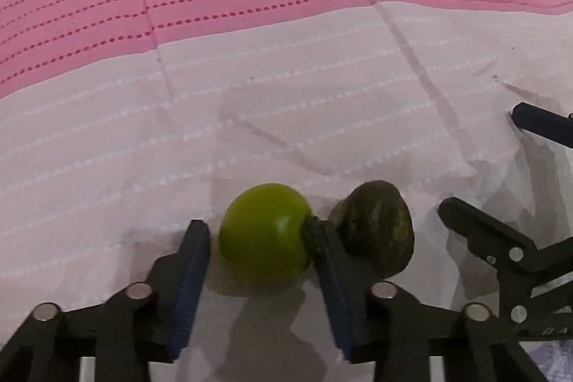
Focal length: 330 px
Hey, how wide's the round glossy green fruit near <259, 238>, in mm? Roughly is fine. Return JSON.
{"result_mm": 28}
Depth reading at the round glossy green fruit near <259, 238>, in mm? Roughly is fine. Return JSON.
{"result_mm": 102}
